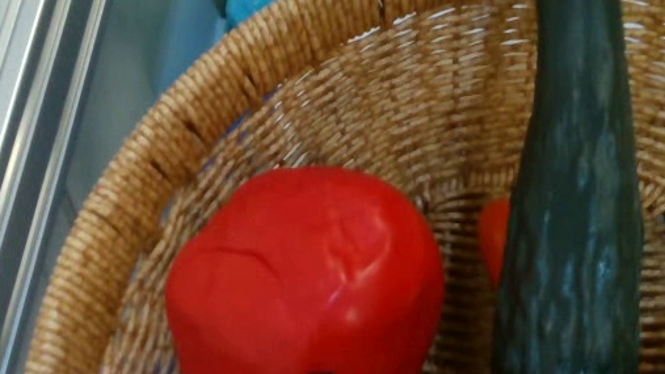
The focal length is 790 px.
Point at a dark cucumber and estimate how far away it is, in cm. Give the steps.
Location: (571, 272)
Edge pixels: (508, 230), (641, 231)
Apparent size = √((641 - 508)² + (231 - 230)²) = 133 px
Real size ≈ 3.1 cm
Depth = focal length × real size / apparent size = 790 × 3.1 / 133 = 18.4 cm
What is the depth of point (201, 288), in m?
0.204
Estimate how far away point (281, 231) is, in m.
0.202
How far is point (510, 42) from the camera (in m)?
0.252
